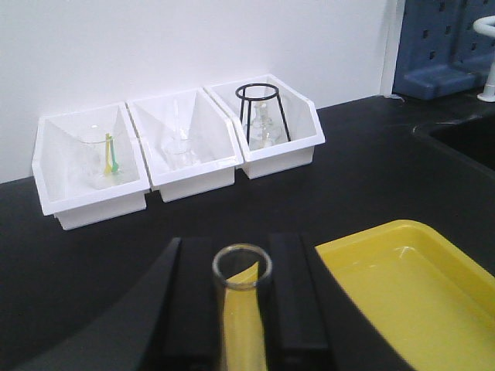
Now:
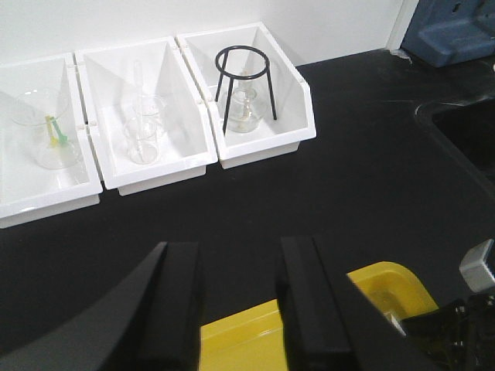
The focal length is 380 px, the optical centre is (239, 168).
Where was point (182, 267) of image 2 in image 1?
on the gripper
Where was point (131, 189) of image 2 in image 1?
[172, 194]
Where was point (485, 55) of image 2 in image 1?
[466, 88]
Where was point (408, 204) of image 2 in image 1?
[419, 190]
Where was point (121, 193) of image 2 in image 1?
[164, 199]
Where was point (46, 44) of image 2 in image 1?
[105, 95]
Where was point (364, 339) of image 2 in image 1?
on the gripper
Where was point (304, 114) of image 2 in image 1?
[312, 126]
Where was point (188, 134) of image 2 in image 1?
[217, 154]
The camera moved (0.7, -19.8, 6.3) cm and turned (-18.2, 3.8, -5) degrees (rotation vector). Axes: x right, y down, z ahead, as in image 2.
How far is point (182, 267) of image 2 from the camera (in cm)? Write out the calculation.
Same point in image 1: it moves with the camera, so can't triangulate
Depth ≈ 10.1 cm
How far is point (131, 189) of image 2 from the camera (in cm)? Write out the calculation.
Same point in image 1: (172, 194)
Lens distortion: small
With the camera's turn undone = (172, 194) rotated by (18.2, -3.8, 5) degrees = (146, 63)
Shift in y = 63 - 189 = -126 px
Pixels from centre = 63 - 168 = -105 px
Depth = (focal length · move down - pixels from centre · move ahead) / shift = (380 · (-19.8) - (-105) · 6.3) / (-126) = (-7524 - (-661.5)) / (-126) = -6862.5 / (-126) = 54.5 cm
